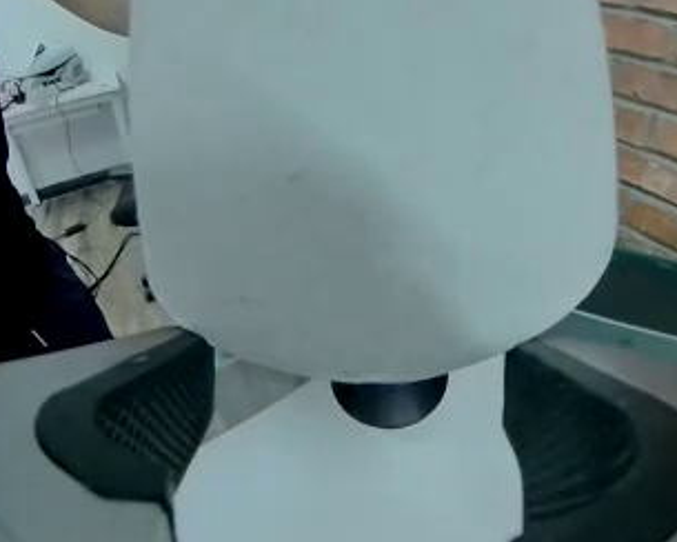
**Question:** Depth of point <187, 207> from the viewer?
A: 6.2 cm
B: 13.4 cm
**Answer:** A

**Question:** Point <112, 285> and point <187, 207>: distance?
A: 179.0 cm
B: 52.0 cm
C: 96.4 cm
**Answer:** A

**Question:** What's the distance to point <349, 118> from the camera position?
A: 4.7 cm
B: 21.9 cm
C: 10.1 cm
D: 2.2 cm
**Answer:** A

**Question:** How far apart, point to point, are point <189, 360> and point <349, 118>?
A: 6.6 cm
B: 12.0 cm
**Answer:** A

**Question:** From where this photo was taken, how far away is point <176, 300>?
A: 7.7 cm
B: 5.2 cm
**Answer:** A

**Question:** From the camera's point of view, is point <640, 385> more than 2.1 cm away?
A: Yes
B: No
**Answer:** A

